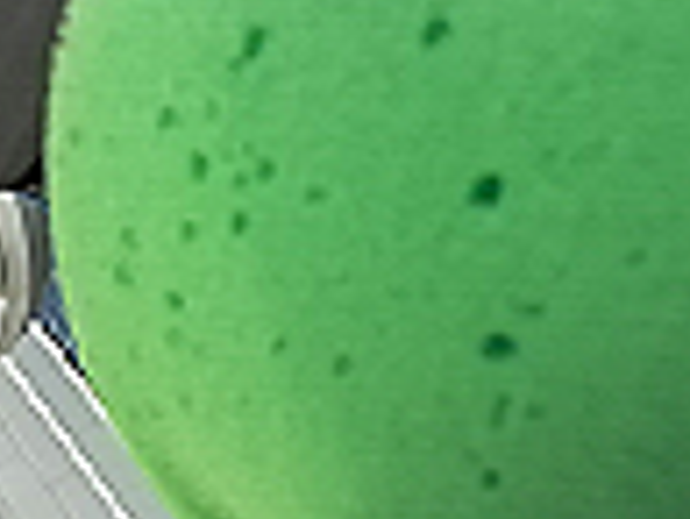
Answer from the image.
the surface at (3, 316) distance from lens (inches): 26.3
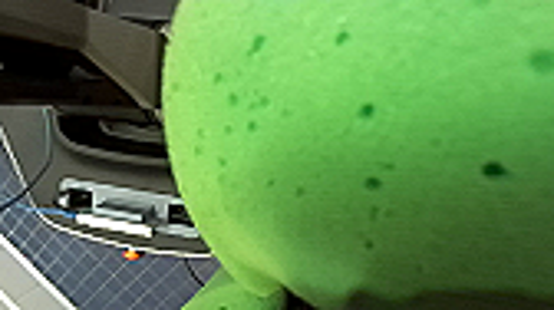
the surface at (120, 153) distance from lens (inches): 14.3
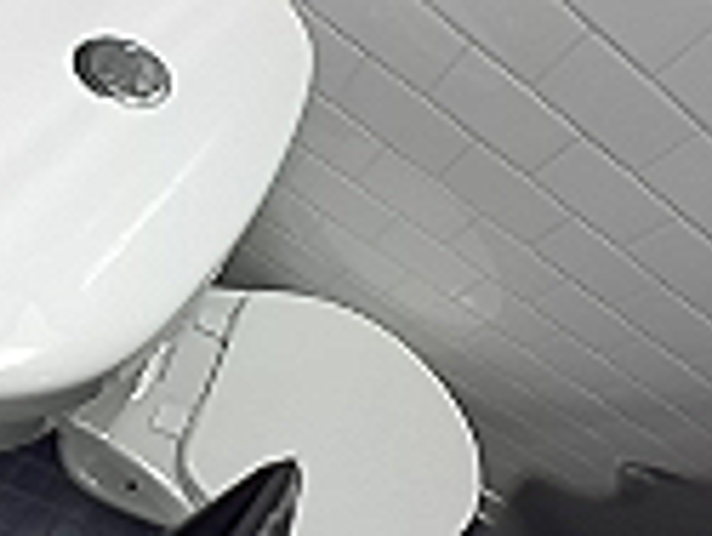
the flush button near (116, 71) distance from lens (inches): 13.0
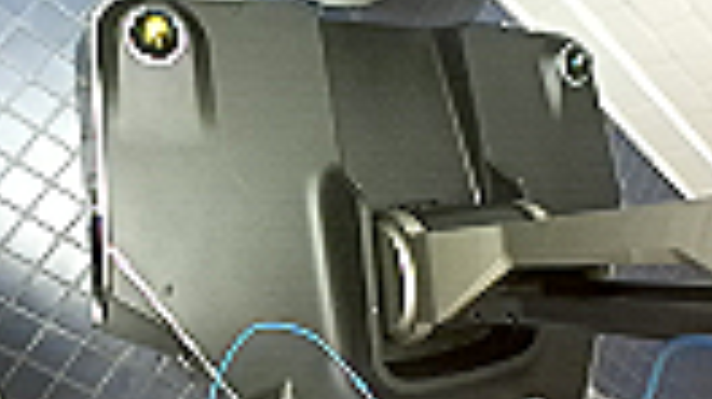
the surface at (639, 315) distance from lens (inches): 10.9
